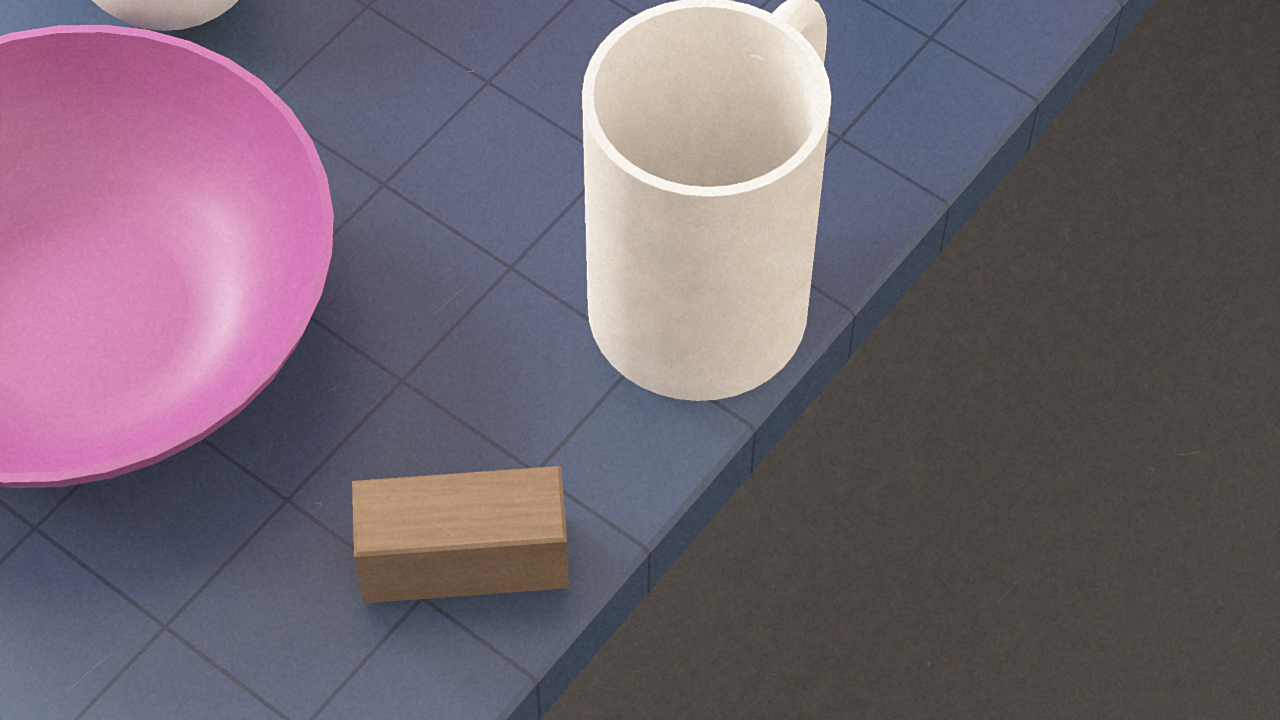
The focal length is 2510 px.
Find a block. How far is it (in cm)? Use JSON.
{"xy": [460, 534], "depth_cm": 71.8}
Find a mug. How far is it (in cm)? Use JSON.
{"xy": [696, 251], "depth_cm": 70.9}
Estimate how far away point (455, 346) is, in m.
0.789
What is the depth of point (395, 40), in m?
0.853
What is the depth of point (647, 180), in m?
0.688
